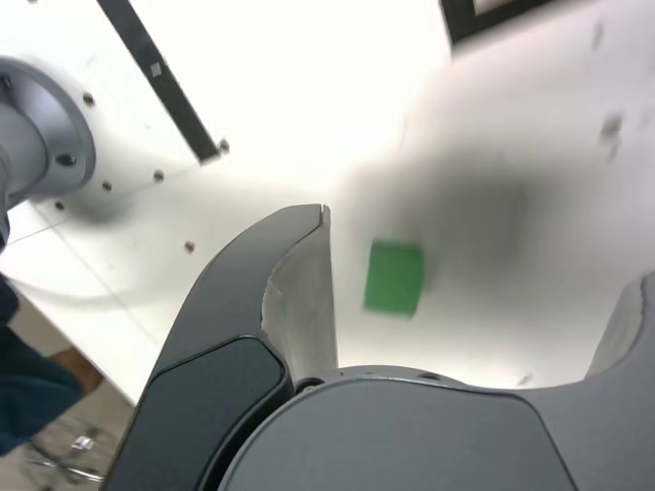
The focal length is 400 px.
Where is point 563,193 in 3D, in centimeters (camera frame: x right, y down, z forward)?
(16.0, -3.5, 26.6)

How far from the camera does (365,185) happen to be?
28.8 cm

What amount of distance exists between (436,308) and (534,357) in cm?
10.3

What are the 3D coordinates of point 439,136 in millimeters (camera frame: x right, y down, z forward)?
(75, -71, 259)

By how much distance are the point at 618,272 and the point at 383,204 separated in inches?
7.13

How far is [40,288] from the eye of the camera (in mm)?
414

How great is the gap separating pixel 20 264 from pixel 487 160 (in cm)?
44.1

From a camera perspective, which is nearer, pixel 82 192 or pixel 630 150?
pixel 630 150

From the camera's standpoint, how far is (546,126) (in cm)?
24.5

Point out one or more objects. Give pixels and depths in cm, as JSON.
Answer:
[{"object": "green cube", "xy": [394, 277], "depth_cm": 32.7}]

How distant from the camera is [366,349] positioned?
1.255ft

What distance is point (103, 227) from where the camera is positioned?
0.352 m

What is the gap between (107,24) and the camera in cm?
25.5

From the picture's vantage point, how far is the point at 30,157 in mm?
278

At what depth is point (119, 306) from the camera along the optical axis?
16.08 inches

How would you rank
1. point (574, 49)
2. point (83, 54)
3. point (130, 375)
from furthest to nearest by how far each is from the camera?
point (130, 375)
point (83, 54)
point (574, 49)

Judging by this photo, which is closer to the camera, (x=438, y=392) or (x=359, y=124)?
(x=438, y=392)

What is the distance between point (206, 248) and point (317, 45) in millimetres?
189
